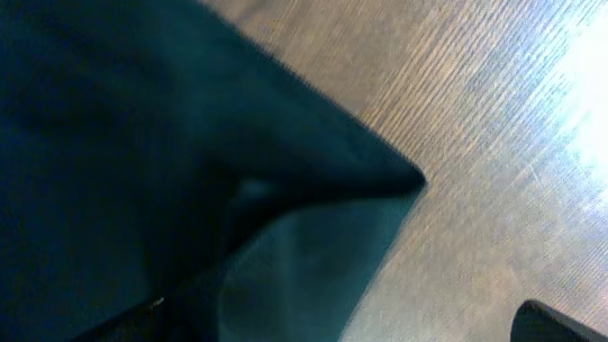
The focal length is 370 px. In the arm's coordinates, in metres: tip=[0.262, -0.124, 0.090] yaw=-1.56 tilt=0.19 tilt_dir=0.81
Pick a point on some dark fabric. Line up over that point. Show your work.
Dark fabric: at (192, 188)
Spot straight below the gripper: (370, 193)
Gap right in the picture ≈ -0.101 m
Gap up in the picture ≈ -0.003 m
Picture right, in the arm's axes = (cos(yaw), sin(yaw)) = (cos(-1.56), sin(-1.56)) = (0.011, -1.000)
Picture up, in the arm's axes = (-sin(yaw), cos(yaw)) = (1.000, 0.011)
Move = gap right * picture right + gap up * picture up = -0.101 * (0.011, -1.000) + (-0.003) * (1.000, 0.011) = (-0.004, 0.101) m
New position = tip + move = (0.262, -0.124) + (-0.004, 0.101) = (0.258, -0.023) m
Length of the move = sqrt((-0.004)^2 + 0.101^2) = 0.101 m
Lined up before the move (within 0.02 m)? 0.101 >= 0.02, so no
